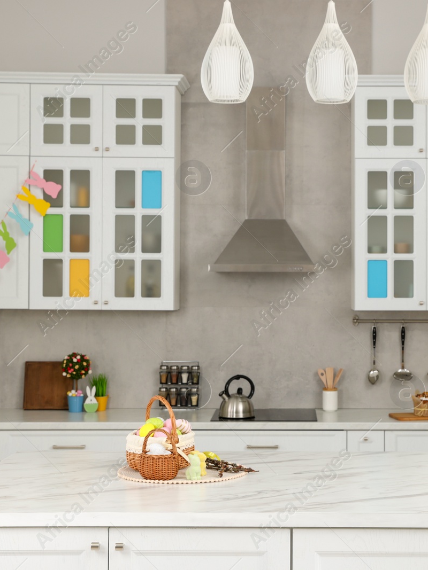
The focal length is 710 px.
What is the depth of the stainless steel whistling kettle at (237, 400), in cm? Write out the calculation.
Edge pixels: (237, 374), (237, 419)
Real size ≈ 25.1 cm
Apparent size = 419 - 374 = 45 px
Distance from the camera = focal length · real size / apparent size = 710 · 25.1 / 45 = 396.0 cm
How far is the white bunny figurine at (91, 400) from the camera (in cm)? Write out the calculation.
Edge pixels: (89, 386), (89, 412)
Real size ≈ 15.6 cm
Apparent size = 412 - 386 = 26 px
Distance from the camera = focal length · real size / apparent size = 710 · 15.6 / 26 = 426.0 cm
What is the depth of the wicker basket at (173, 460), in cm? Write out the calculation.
Edge pixels: (164, 397), (143, 477)
Real size ≈ 26.9 cm
Apparent size = √((164 - 143)² + (477 - 397)²) = 83 px
Distance from the camera = focal length · real size / apparent size = 710 · 26.9 / 83 = 230.1 cm
